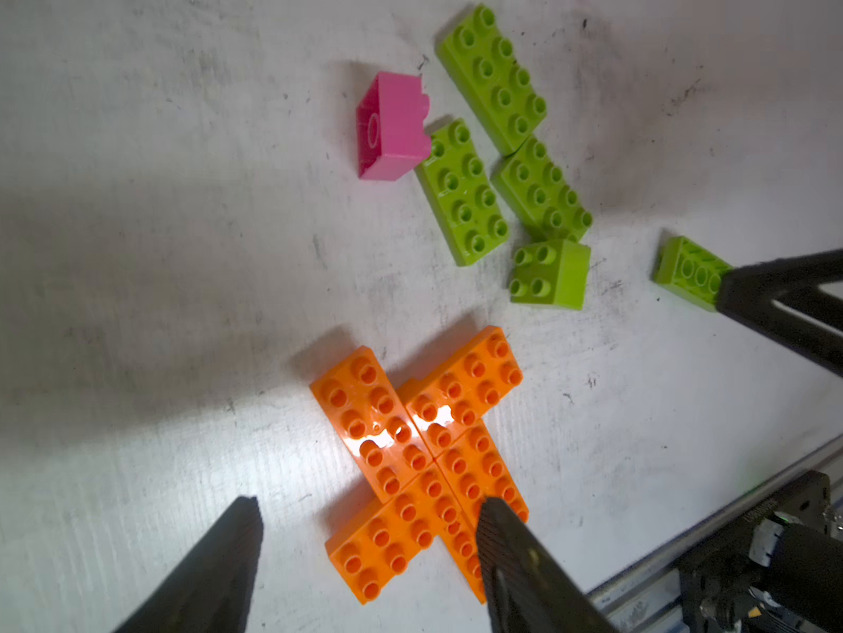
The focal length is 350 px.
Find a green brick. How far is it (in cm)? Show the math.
Position in the image: (475, 51)
Endpoints: (465, 98), (518, 64)
Size in pixels = sqrt((518 - 465)**2 + (98 - 64)**2) = 63 px
Physical size ~ 3.3 cm
Depth = focal length * physical size / size in pixels = 350 * 3.3 / 63 = 18.3 cm
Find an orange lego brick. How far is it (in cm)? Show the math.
Position in the image: (356, 394)
Endpoints: (337, 365), (409, 482)
Size in pixels = sqrt((409 - 337)**2 + (482 - 365)**2) = 137 px
Physical size ~ 6.6 cm
Depth = focal length * physical size / size in pixels = 350 * 6.6 / 137 = 16.9 cm
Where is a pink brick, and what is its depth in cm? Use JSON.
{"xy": [394, 143], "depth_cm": 14.3}
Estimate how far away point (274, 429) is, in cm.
16.4
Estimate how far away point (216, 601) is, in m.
0.071
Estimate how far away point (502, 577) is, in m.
0.080
